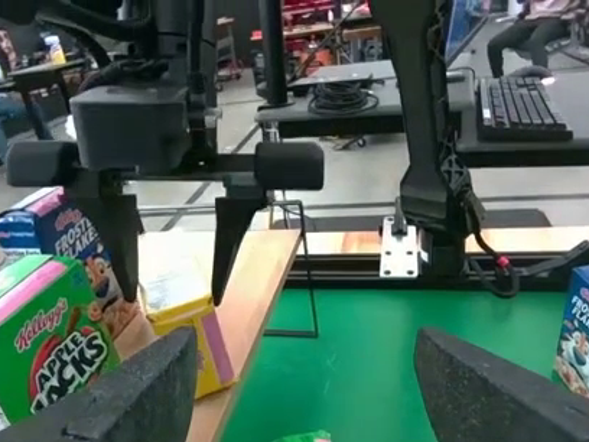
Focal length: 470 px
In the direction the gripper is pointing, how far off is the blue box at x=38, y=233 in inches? Approximately 8.2 inches
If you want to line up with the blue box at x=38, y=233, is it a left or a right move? Left
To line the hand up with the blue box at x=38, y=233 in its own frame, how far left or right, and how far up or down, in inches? Left 6.5 inches, down 1.3 inches
